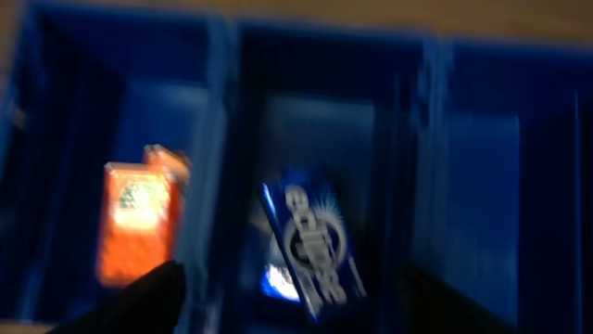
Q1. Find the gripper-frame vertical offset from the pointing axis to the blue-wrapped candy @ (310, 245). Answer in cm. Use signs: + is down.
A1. 3.5

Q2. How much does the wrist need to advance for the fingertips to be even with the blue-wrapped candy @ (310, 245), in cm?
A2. 4.7

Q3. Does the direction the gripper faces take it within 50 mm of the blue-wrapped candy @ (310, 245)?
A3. Yes.

